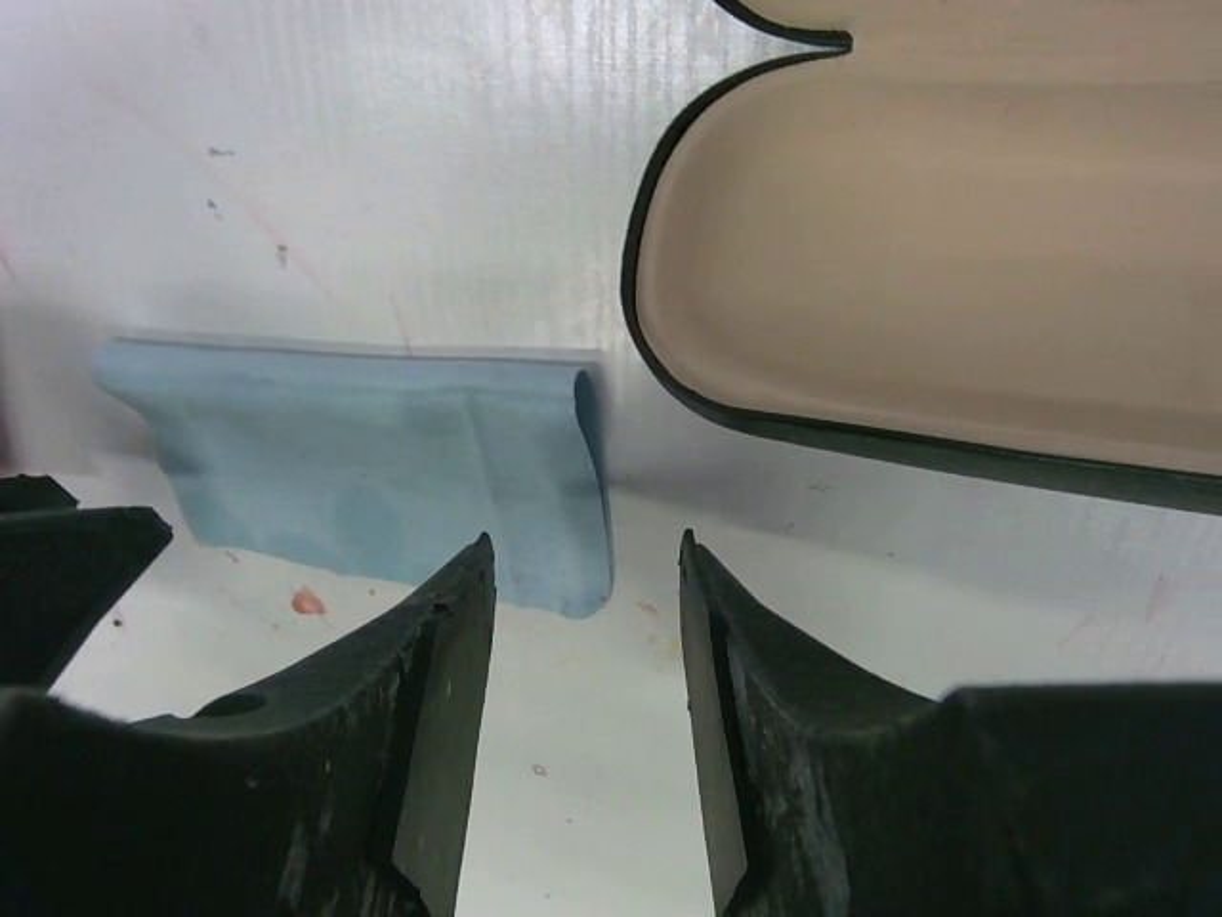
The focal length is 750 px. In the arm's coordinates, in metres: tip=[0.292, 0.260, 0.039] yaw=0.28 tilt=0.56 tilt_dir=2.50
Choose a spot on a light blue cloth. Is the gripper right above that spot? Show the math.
Light blue cloth: at (363, 467)
Spot straight below the gripper: (627, 506)
Offset right in the image ≈ -0.071 m
Offset up in the image ≈ 0.001 m
Image right, in the arm's axes = (cos(yaw), sin(yaw)) = (cos(0.28), sin(0.28)) = (0.961, 0.276)
Image up, in the arm's axes = (-sin(yaw), cos(yaw)) = (-0.276, 0.961)
Move = offset right · image right + offset up · image up = -0.071 · (0.961, 0.276) + 0.001 · (-0.276, 0.961) = (-0.069, -0.019) m
New position = tip + move = (0.292, 0.260) + (-0.069, -0.019) = (0.223, 0.241) m
Distance to move = √((-0.069)² + (-0.019)²) = 0.072 m
Lined up (within 0.02 m)? 0.072 ≥ 0.02, so no
